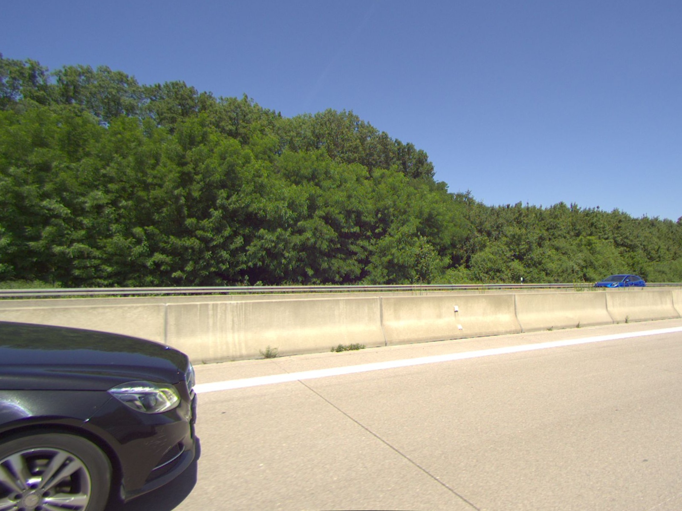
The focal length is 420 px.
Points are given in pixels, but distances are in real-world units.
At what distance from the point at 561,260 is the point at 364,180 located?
23.6 meters

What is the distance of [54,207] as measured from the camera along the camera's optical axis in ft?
81.6

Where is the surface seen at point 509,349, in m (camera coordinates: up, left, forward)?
(-1.53, -2.84, 6.89)

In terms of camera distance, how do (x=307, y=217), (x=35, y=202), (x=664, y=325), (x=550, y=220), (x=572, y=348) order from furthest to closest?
(x=550, y=220) → (x=307, y=217) → (x=35, y=202) → (x=664, y=325) → (x=572, y=348)

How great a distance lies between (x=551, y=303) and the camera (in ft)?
31.9

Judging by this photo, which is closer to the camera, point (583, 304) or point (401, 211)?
point (583, 304)

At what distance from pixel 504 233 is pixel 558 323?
42.6 meters

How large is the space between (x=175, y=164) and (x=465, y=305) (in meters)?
21.6

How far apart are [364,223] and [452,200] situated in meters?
23.8

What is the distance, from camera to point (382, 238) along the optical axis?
34.2 meters

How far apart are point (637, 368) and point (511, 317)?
336cm

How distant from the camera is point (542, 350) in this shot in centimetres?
676

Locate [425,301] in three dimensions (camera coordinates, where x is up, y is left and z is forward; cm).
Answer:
(-86, -164, 802)

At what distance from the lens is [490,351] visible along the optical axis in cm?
685

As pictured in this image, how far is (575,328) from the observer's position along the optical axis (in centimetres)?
901

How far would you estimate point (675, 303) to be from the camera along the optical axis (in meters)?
12.3

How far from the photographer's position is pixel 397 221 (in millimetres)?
36762

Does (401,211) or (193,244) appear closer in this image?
(193,244)

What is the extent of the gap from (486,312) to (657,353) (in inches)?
121

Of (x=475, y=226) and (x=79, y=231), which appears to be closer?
(x=79, y=231)

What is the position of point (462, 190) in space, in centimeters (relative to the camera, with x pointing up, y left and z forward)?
(1075, -2081, 7024)

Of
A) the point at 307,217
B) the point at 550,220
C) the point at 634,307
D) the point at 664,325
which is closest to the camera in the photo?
the point at 664,325

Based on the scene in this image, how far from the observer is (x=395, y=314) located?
7.70 m
